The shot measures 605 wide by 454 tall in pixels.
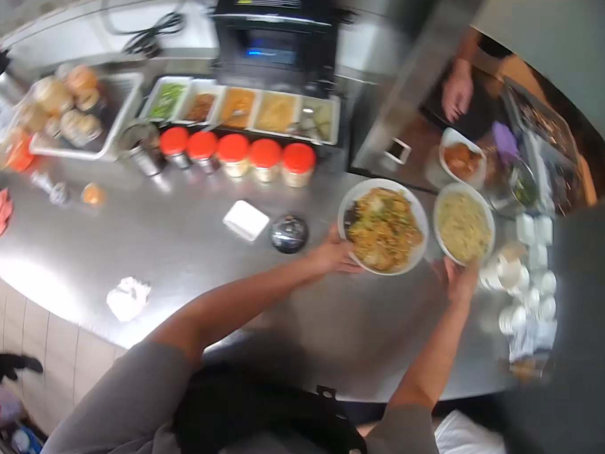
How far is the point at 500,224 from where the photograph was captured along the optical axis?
0.741 metres

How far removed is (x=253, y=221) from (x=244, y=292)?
219mm

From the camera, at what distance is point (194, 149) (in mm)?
534

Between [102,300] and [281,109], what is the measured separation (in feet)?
2.023

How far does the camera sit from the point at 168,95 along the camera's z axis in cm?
56.8

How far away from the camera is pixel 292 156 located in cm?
53.7

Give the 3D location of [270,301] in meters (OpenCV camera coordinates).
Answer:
(-0.048, 0.114, 0.406)

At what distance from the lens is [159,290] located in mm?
534

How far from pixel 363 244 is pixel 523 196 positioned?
59.3cm

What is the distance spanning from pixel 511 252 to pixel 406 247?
0.348 meters

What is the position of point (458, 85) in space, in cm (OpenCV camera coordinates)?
(44.2, -37.9, 58.8)

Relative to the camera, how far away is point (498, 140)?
0.695 m

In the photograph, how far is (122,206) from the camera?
0.583 meters

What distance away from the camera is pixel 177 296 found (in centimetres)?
53.3

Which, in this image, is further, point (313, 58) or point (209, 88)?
point (209, 88)

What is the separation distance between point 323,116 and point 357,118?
8.5 centimetres

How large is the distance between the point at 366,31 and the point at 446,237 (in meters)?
0.481

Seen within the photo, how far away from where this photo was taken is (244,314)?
0.368 metres

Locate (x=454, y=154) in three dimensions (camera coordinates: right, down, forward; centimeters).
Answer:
(40.7, -18.5, 62.3)
